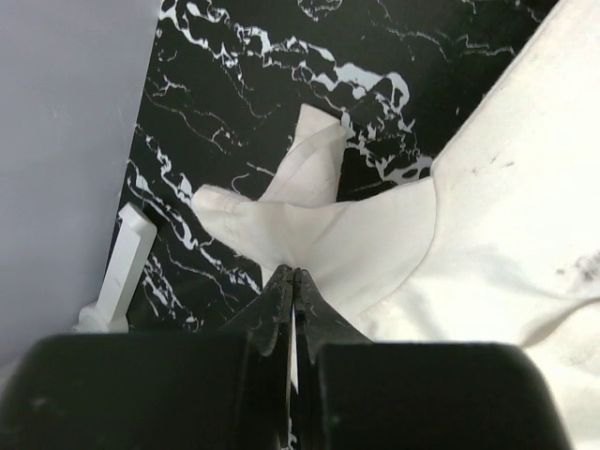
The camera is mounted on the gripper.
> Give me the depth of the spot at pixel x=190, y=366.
Approximately 3.9 cm.
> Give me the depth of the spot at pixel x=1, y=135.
Approximately 25.7 cm.
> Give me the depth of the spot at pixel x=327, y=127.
Approximately 23.5 cm.
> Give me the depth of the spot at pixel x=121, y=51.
Approximately 28.8 cm.
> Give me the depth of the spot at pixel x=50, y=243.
Approximately 34.8 cm.
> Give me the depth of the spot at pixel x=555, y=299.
Approximately 19.5 cm.
